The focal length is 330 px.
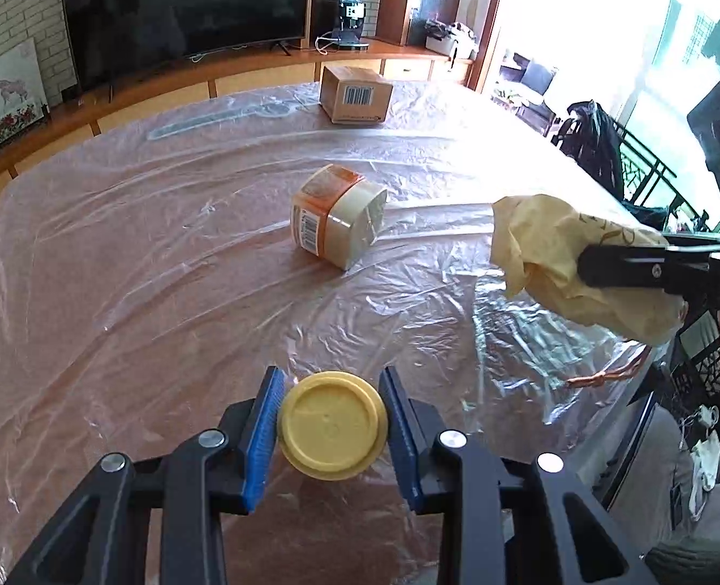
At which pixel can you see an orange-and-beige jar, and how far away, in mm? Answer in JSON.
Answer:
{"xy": [338, 222], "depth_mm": 160}

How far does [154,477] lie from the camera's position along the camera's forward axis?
59 mm

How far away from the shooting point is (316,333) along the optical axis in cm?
16.2

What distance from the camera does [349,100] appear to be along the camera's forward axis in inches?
11.09

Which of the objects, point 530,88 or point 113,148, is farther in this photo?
point 530,88

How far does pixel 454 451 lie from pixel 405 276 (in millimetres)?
131

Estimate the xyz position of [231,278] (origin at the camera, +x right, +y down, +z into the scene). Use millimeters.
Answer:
(-70, -8, 173)

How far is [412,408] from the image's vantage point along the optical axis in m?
0.092

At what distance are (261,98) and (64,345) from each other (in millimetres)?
328

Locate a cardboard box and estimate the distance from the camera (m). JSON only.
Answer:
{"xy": [354, 94], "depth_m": 0.278}

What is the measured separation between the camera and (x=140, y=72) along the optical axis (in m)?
1.042

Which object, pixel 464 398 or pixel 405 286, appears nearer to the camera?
pixel 464 398

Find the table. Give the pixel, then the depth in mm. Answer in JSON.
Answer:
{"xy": [117, 282], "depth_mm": 158}

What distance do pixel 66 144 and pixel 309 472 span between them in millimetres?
1635

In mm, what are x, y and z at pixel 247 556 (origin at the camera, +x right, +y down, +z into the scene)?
(-42, 106, 96)

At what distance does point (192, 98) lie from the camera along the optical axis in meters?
1.185

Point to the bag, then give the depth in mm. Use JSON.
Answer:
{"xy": [570, 266], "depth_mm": 125}

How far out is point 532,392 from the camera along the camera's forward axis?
6.31 inches

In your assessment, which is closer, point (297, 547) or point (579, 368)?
point (297, 547)

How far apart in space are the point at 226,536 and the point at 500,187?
1.057 feet

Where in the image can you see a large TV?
(182,6)

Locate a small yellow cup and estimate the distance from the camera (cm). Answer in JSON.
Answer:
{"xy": [331, 432], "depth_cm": 9.0}

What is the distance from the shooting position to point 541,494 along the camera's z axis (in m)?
0.057
